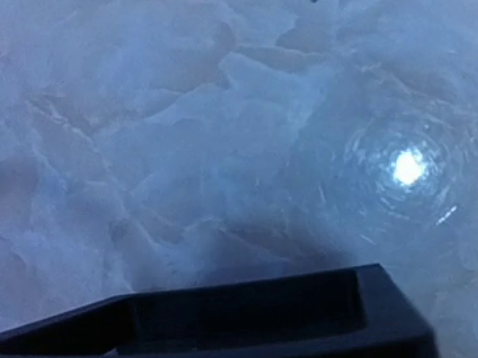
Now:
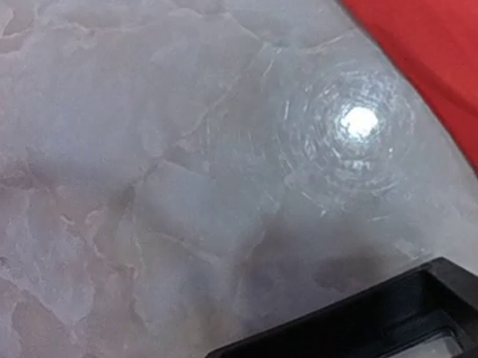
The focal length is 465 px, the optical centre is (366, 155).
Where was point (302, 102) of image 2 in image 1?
out of view
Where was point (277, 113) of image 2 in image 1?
out of view
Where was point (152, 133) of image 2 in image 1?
[472, 242]
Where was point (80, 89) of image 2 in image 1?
[389, 161]
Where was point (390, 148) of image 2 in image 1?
out of view
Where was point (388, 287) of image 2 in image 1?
on the gripper
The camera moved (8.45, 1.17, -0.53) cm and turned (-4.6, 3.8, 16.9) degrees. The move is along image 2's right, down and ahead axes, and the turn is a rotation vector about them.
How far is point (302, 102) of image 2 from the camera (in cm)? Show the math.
Same point in image 1: out of view, so can't triangulate
Estimated depth ≈ 12.7 cm
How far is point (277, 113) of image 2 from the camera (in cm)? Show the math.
Same point in image 1: out of view, so can't triangulate
Estimated depth ≈ 12.6 cm
